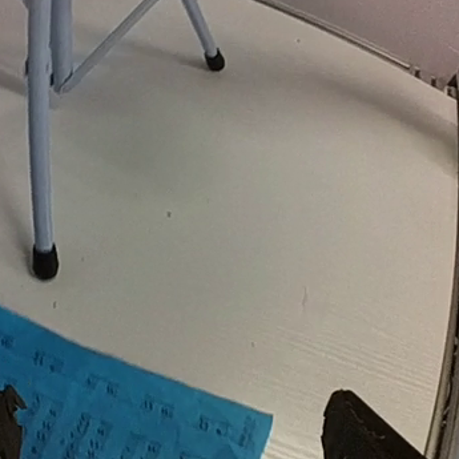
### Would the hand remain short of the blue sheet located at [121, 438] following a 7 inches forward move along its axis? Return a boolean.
False

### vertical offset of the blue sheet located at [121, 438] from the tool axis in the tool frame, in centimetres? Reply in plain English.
The gripper's vertical error to the blue sheet located at [121, 438], expressed in its own frame, is 18.3 centimetres down.

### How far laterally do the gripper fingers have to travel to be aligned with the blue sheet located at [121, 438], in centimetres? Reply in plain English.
Seen from the wrist camera, the blue sheet located at [121, 438] is offset from the fingertips by 3.6 centimetres left.

